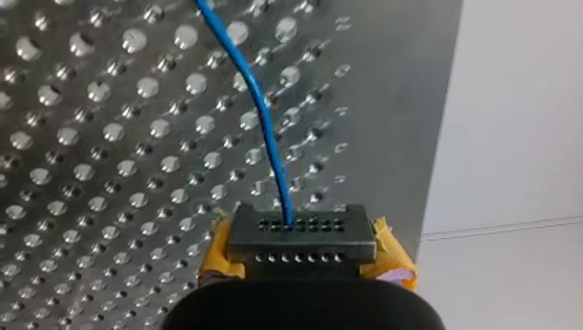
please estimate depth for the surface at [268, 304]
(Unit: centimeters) 8.1 centimeters or so.
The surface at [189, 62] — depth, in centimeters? Around 17.0 centimeters.
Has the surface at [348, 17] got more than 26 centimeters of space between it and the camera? nope
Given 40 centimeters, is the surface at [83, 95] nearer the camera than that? yep
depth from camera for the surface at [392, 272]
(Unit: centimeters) I'd say 11.7 centimeters.
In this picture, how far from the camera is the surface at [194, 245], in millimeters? 232 millimeters or so.
